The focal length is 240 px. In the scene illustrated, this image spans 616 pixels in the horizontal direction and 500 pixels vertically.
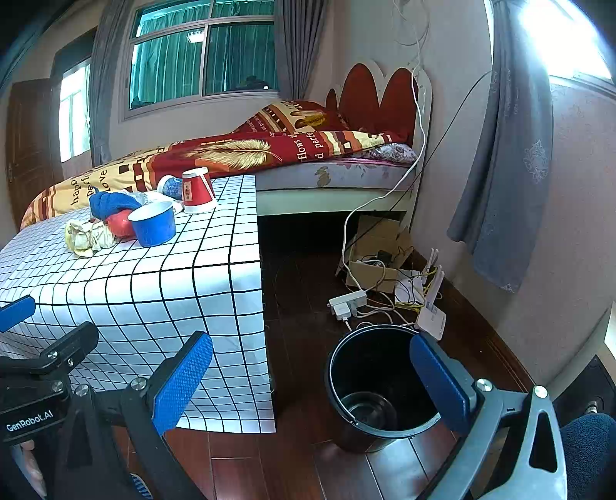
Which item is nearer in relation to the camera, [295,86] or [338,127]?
[338,127]

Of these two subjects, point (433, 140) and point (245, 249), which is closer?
point (245, 249)

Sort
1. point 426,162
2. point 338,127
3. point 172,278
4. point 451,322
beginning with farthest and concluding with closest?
point 338,127 → point 426,162 → point 451,322 → point 172,278

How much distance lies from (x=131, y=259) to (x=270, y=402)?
397mm

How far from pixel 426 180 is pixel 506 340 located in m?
0.745

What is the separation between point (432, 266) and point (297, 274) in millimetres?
604

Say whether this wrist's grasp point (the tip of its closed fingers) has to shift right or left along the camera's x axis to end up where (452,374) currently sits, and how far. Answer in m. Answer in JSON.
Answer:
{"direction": "right", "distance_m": 0.052}

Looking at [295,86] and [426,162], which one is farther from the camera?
[295,86]

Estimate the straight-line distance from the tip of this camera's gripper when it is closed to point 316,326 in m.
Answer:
0.658

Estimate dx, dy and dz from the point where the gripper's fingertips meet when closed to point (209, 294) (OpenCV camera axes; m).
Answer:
(-0.125, 0.000, 0.141)

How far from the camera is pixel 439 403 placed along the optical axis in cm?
7.1

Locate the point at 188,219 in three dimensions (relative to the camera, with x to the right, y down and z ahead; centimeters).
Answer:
(-22.9, -8.6, 39.4)

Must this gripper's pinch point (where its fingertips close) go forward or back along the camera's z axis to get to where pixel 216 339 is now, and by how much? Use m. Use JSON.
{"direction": "forward", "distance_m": 0.184}

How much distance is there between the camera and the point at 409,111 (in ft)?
2.729

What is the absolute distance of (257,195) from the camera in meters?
0.804

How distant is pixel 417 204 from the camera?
101.1cm

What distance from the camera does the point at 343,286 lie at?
94.6 centimetres

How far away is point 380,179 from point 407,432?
873 millimetres

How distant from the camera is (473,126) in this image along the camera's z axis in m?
0.591

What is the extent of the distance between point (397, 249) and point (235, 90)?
2040 mm

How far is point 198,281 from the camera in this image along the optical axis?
25.9 centimetres

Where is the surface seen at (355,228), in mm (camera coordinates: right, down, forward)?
(224, -179, 1144)

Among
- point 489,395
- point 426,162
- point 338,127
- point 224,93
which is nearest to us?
point 489,395

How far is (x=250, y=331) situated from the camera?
1.051ft

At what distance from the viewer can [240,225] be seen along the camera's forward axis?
0.360m

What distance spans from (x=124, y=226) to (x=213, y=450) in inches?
20.57

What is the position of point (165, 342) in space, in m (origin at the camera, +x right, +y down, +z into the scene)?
(-0.217, 0.116, 0.293)
